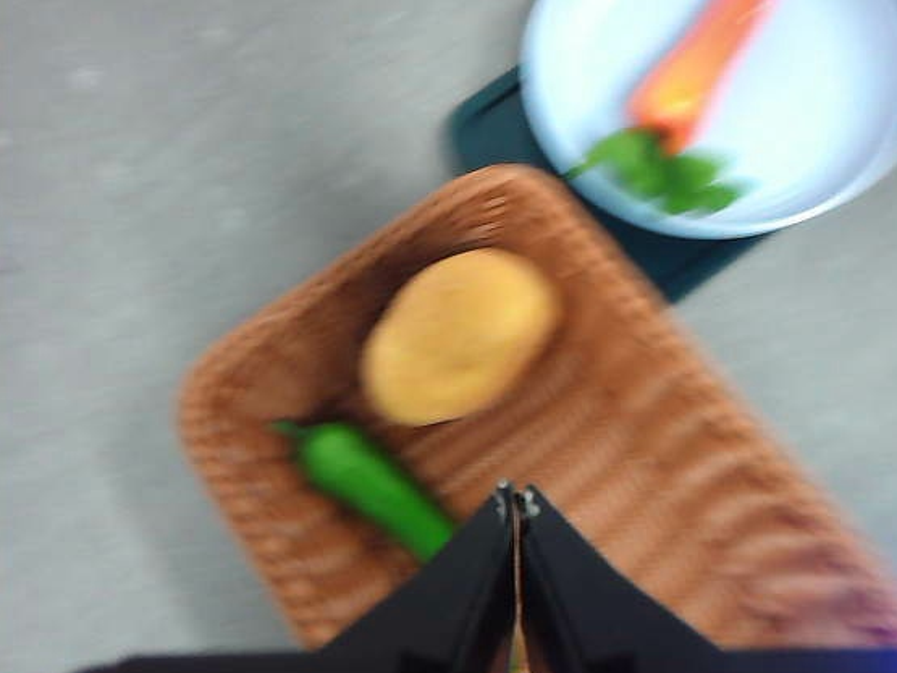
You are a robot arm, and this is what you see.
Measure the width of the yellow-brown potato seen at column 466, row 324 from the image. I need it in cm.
I'd estimate 6.4cm.

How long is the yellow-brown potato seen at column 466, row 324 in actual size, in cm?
Roughly 9.5cm at its longest.

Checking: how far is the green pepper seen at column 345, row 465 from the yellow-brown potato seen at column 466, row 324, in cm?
My estimate is 8.6cm.

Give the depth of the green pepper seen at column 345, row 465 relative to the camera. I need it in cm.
32.9cm or so.

